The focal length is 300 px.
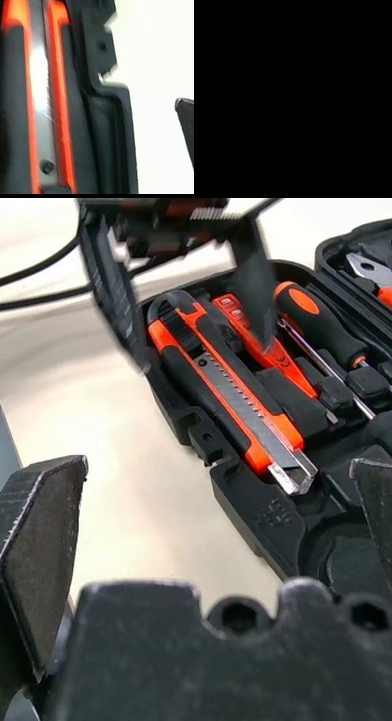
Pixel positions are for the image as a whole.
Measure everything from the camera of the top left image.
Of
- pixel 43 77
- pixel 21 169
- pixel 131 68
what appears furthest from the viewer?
pixel 131 68

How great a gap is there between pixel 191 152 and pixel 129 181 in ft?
0.084

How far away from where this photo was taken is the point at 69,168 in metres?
0.106

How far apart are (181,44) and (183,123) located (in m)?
0.096

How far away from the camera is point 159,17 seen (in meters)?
0.196

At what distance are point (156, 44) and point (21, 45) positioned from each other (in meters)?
0.093

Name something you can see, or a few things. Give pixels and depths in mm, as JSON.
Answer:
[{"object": "black-orange utility knife", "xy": [34, 138], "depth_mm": 107}]

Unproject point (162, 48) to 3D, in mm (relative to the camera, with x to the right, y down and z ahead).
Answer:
(38, -29, 186)

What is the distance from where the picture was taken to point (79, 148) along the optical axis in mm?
112

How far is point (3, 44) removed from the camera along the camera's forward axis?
12.0 cm

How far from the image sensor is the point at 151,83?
17.3 centimetres

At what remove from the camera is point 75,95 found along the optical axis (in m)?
0.122

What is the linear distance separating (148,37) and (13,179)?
12.2cm

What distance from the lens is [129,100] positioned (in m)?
0.127

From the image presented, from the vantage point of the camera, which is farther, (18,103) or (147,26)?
(147,26)

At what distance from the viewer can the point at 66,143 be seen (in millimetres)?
109

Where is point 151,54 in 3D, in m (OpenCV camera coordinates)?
(0.031, -0.024, 0.181)

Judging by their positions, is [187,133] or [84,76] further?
[84,76]
